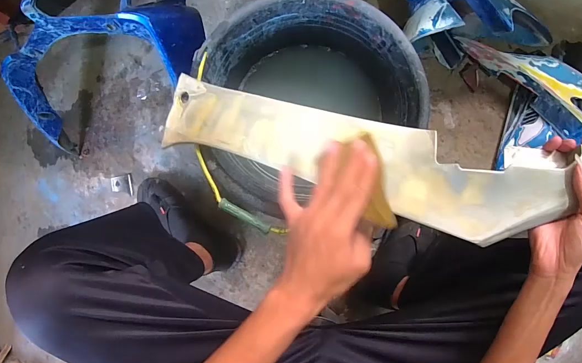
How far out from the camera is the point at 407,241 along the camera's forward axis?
0.66m

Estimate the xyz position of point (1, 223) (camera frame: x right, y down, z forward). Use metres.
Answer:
(-0.845, 0.119, 0.727)

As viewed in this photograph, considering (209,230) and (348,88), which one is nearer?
(348,88)

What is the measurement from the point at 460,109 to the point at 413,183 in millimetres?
466

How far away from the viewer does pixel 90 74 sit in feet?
2.37

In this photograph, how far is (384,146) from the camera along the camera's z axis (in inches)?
13.35

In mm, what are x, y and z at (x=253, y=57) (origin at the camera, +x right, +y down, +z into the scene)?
(-62, -211, 552)

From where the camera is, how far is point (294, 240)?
13.81 inches

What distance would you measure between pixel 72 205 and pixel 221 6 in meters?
0.61

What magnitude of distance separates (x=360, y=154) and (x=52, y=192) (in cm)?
79.5

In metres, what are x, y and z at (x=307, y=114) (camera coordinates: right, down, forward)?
(0.019, -0.076, 0.382)

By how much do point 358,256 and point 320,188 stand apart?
7.9 centimetres

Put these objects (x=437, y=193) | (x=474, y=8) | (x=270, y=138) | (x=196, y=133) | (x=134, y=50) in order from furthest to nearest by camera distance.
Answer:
(x=134, y=50), (x=474, y=8), (x=196, y=133), (x=270, y=138), (x=437, y=193)

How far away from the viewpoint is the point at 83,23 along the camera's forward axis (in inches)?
16.52

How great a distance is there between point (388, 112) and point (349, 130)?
0.23 metres

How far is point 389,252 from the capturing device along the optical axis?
26.48 inches

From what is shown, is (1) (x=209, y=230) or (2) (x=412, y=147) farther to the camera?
(1) (x=209, y=230)

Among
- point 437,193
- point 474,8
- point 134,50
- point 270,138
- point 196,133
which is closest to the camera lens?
point 437,193

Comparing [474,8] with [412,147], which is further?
[474,8]

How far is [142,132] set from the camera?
71.6cm

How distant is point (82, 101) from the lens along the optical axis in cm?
72.7

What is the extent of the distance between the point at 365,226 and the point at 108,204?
642mm

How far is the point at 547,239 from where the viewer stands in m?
0.26
